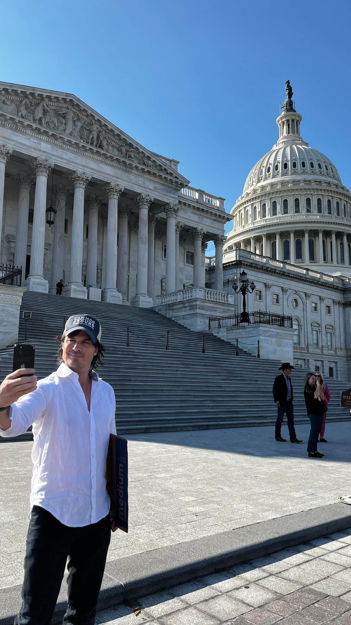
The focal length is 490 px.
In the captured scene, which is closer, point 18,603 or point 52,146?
point 18,603

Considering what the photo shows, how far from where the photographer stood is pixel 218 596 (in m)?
3.82

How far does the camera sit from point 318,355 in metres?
67.1

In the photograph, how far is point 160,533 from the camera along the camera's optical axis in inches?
198

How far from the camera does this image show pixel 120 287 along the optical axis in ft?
132

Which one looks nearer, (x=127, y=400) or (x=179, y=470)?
(x=179, y=470)

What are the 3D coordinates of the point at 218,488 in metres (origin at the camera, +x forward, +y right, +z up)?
(7.12, 0.63, -2.55)

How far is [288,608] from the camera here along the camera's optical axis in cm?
359

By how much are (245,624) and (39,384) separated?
86.5 inches

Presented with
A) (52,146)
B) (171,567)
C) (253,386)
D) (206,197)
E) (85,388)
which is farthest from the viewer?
(206,197)

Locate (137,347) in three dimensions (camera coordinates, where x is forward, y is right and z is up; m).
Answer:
(23.36, -1.82, -1.67)

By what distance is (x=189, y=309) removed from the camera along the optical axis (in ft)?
110

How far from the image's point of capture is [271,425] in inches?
667

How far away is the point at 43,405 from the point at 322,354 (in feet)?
225

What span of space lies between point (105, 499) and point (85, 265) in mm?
39813

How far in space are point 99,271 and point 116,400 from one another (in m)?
27.9

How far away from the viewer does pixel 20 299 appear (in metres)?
20.9

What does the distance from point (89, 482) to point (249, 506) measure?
386cm

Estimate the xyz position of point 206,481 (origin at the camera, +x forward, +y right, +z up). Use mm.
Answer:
(7531, 473, -2601)

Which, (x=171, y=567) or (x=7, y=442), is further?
(x=7, y=442)

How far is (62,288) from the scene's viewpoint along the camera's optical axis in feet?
119

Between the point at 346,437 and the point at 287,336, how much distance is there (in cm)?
1653

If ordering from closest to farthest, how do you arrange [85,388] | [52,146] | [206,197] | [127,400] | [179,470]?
[85,388], [179,470], [127,400], [52,146], [206,197]
